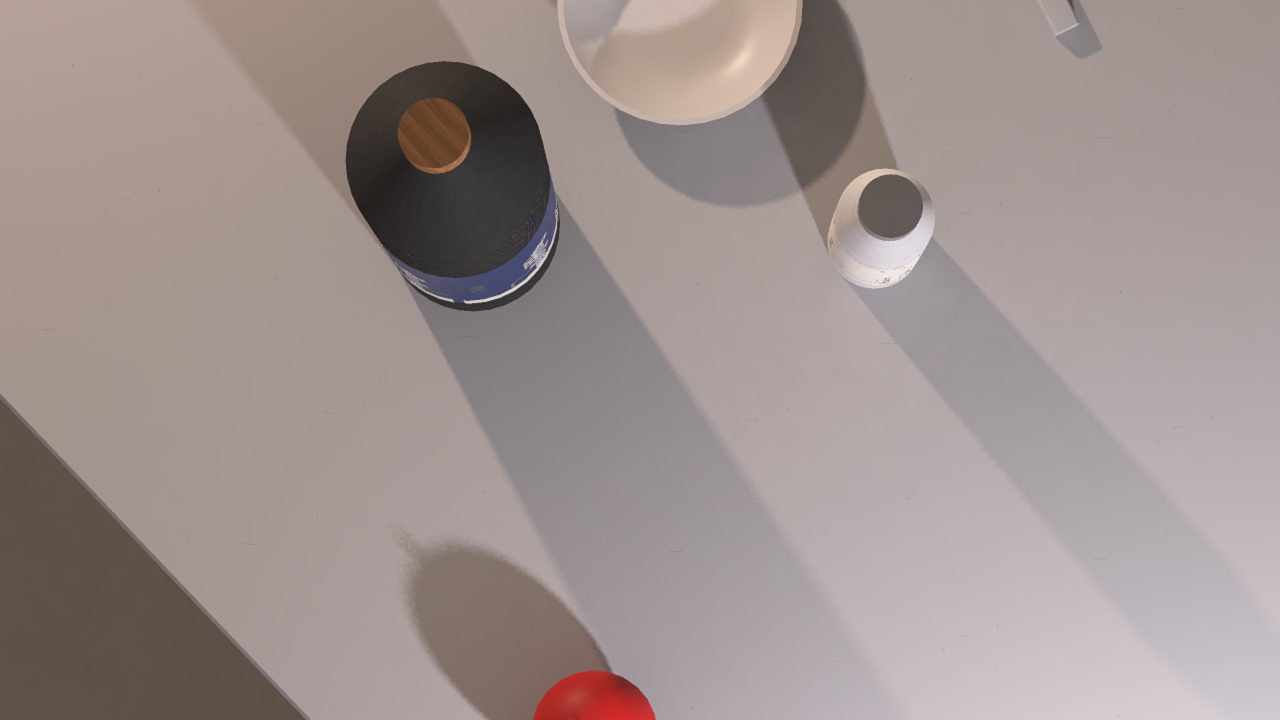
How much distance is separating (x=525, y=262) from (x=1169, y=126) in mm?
348

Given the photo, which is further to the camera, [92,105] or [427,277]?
[92,105]

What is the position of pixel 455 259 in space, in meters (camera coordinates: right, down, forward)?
(-0.082, -0.045, 1.612)

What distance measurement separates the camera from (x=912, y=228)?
1.697 m

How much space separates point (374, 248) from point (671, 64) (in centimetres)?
17.7

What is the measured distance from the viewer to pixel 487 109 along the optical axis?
1577 mm

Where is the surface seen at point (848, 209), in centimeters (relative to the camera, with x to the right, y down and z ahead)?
(9.9, -7.1, 172.8)

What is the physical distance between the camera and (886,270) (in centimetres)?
175.4

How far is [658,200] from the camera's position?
1.840 metres

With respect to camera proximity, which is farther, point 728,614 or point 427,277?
point 728,614

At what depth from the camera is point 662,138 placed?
72.56 inches

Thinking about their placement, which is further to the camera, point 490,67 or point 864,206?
point 490,67

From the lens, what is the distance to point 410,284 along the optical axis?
183.2cm

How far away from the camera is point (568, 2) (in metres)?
1.828

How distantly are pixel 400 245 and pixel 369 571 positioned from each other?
27.3 cm

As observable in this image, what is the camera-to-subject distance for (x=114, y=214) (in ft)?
6.042
